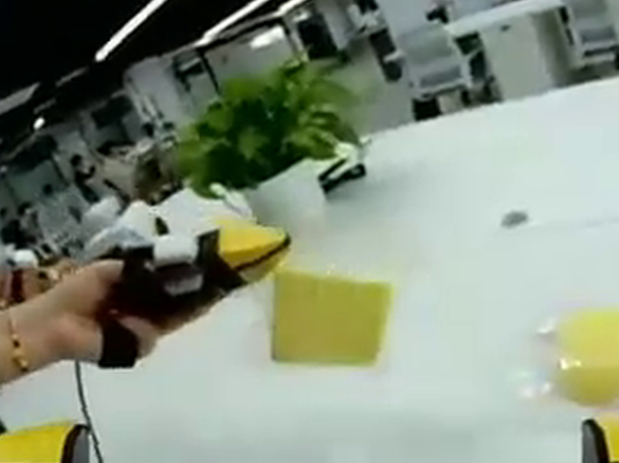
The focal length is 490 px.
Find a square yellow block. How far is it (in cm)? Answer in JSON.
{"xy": [331, 317], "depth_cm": 34.1}
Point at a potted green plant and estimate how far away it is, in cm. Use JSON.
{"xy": [269, 140], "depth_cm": 83.4}
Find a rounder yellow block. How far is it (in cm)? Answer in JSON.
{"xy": [604, 354], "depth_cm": 30.9}
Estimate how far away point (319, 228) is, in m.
0.915
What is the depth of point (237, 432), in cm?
47.7
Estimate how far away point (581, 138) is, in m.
0.743
